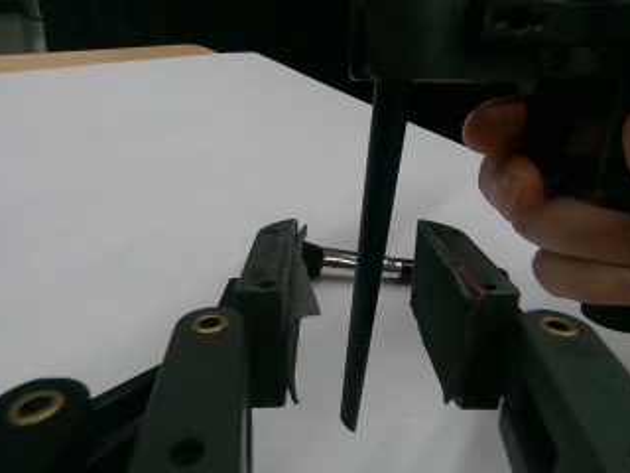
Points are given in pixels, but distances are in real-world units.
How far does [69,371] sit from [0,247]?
3.20 inches

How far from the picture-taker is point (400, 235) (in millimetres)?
285

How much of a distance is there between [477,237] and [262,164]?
0.541ft

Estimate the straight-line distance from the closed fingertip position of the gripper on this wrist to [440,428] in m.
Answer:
0.10

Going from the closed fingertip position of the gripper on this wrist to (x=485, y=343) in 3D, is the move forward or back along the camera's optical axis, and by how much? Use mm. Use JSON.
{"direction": "back", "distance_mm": 40}

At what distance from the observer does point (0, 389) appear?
0.15 meters

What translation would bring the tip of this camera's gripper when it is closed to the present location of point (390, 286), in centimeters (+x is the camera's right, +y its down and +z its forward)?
(3.2, 2.0, 12.5)

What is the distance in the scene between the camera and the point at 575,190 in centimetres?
14.6

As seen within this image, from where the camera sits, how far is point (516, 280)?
0.892ft

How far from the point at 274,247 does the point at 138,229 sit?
0.16 metres

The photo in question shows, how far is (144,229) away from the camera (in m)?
0.23

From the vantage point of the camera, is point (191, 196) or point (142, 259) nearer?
point (142, 259)

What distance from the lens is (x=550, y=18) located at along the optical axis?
0.284ft

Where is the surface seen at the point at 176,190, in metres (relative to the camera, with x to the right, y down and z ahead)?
(-0.087, -0.029, 0.267)

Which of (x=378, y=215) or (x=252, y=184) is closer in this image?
(x=378, y=215)

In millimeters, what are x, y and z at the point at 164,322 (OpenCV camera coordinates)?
(-65, 37, 185)

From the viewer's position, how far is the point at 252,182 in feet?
0.97

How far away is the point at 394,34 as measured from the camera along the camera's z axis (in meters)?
0.08

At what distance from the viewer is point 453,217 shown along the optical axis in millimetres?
321

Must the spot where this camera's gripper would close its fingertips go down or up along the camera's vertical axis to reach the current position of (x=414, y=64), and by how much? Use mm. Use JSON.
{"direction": "up", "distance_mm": 41}

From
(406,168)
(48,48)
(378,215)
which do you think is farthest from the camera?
(48,48)

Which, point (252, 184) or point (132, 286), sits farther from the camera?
point (252, 184)

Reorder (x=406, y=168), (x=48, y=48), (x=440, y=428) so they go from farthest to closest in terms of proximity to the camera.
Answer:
(x=48, y=48), (x=406, y=168), (x=440, y=428)

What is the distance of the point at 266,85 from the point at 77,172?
0.26 metres

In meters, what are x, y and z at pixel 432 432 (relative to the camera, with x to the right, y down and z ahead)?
(0.047, 0.079, 0.171)

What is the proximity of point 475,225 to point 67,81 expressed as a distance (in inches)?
13.79
